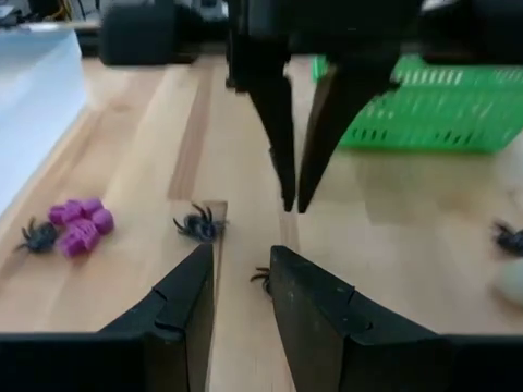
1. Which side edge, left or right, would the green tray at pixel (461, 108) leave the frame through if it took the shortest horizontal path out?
right
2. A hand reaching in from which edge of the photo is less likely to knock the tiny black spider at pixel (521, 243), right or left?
left
